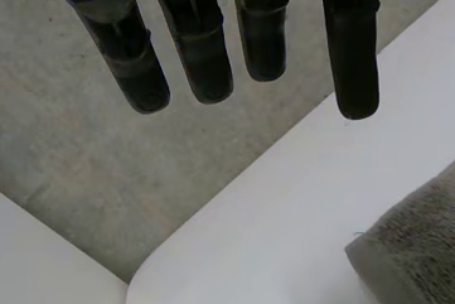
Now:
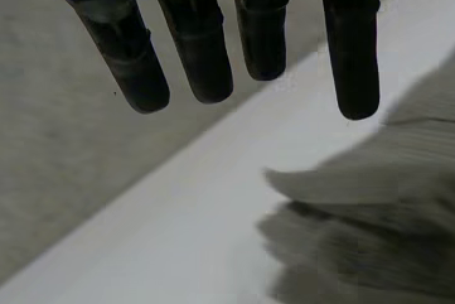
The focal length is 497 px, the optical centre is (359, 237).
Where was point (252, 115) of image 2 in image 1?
out of view
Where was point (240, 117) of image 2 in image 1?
out of view
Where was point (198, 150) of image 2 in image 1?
[428, 27]
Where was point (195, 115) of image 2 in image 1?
out of view
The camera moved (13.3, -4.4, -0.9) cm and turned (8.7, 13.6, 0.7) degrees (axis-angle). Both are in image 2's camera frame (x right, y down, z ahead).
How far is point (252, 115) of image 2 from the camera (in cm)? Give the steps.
Match in image 1: out of view, so can't triangulate
Depth ≈ 60.4 cm
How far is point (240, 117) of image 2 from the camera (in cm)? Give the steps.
Match in image 1: out of view, so can't triangulate
Depth ≈ 61.9 cm
